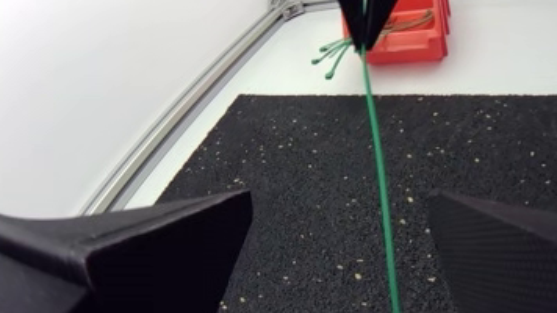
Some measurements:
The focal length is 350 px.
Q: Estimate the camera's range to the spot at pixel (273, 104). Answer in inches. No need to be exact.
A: 21
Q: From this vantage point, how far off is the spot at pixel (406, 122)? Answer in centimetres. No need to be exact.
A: 40
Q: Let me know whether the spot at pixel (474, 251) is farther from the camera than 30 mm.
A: Yes
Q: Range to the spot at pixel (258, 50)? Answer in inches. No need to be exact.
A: 30
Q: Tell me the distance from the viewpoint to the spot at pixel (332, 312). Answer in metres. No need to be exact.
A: 0.28
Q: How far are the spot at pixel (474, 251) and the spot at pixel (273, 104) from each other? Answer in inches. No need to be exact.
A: 19
